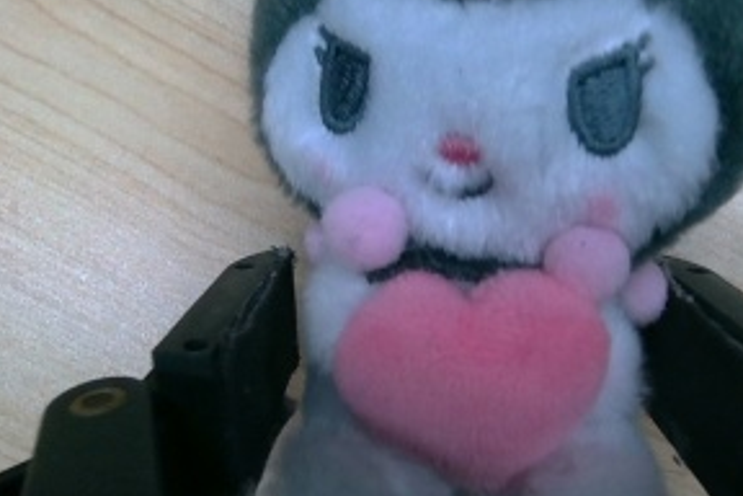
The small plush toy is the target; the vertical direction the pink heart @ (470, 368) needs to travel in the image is up.
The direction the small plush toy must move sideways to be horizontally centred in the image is left.
